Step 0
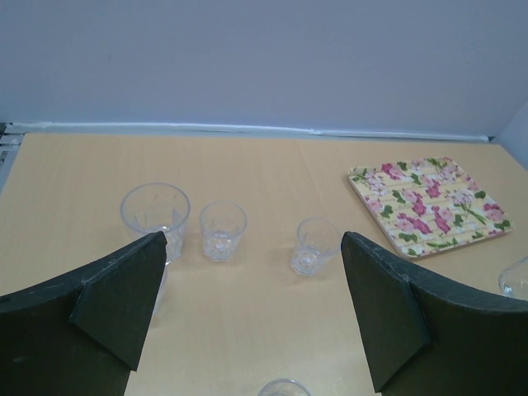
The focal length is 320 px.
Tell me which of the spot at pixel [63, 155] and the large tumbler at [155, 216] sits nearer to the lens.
The large tumbler at [155, 216], it seems.
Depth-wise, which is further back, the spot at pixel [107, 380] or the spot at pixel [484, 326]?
That would be the spot at pixel [107, 380].
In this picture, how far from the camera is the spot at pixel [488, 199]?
Around 674mm.
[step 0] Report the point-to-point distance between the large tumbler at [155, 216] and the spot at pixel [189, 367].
I get 209mm.
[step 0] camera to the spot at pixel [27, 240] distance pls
The depth is 433mm.
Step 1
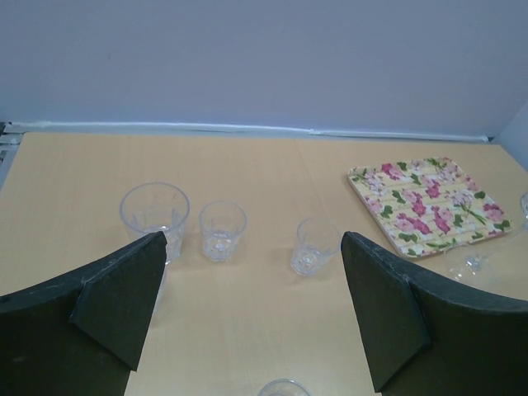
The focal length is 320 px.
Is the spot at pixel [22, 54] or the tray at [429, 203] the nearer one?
Closer: the spot at pixel [22, 54]
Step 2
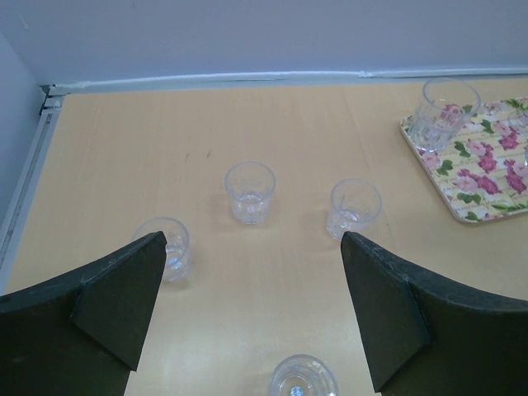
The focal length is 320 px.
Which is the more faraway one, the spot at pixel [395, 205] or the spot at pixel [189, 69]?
The more distant is the spot at pixel [189, 69].
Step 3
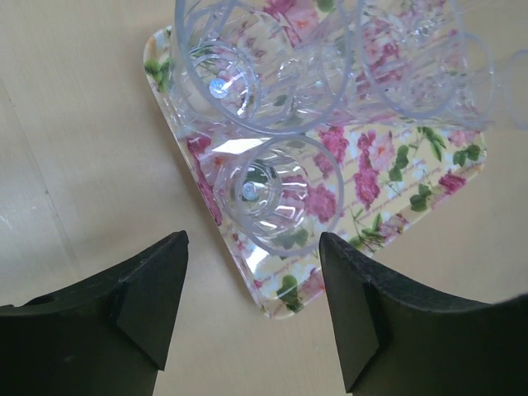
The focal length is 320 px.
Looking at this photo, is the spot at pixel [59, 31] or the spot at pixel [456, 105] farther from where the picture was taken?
The more distant is the spot at pixel [456, 105].
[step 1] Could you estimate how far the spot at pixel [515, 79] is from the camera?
About 753mm.
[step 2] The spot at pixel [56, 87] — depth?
I'd estimate 599mm.
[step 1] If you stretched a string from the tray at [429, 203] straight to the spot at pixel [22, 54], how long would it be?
Looks like 761mm.
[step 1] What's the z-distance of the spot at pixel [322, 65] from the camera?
626mm, roughly.
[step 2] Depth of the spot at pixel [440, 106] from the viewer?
Looks like 465mm.
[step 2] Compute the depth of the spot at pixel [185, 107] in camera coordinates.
About 567mm from the camera.
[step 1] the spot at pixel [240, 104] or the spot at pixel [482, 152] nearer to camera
The spot at pixel [240, 104], I think.
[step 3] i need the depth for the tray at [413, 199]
It's about 313mm away.
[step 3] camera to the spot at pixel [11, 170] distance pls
About 173mm.
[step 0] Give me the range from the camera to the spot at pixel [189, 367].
Maybe 370mm.
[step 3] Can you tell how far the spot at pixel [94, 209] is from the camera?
192mm or so.
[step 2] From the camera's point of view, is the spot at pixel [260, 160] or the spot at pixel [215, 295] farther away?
The spot at pixel [260, 160] is more distant.
